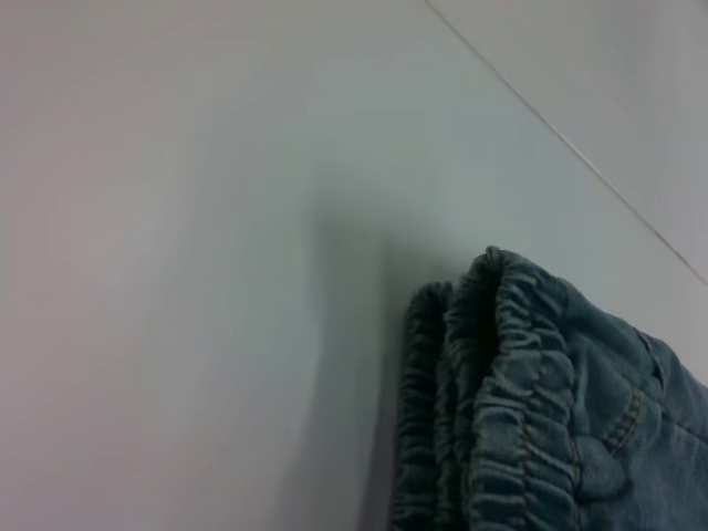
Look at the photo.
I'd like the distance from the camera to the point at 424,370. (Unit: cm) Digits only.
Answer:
22.1
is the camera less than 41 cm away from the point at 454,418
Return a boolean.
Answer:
true
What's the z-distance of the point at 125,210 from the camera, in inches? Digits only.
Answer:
6.9
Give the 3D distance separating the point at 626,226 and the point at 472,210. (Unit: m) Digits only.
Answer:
0.170
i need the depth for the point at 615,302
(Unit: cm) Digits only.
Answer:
36.7
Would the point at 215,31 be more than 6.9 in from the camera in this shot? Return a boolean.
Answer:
true
